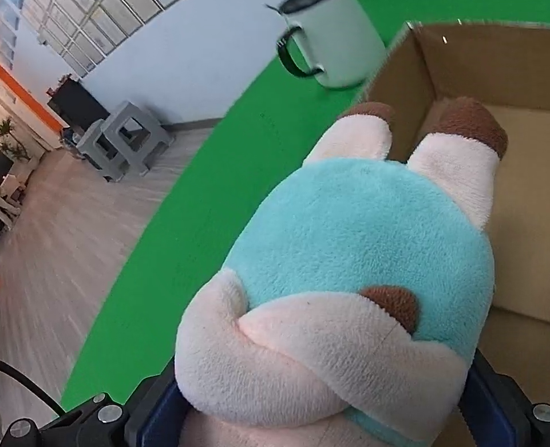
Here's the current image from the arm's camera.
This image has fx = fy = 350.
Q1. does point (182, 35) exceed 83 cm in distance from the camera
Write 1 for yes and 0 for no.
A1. 1

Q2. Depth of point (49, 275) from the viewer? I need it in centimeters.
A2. 273.8 cm

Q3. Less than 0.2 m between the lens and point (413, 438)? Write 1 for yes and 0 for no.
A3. 1

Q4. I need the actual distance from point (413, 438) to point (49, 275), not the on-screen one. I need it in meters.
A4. 3.427 m

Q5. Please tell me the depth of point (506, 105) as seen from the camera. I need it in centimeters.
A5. 27.9 cm

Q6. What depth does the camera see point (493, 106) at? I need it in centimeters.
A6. 29.0 cm

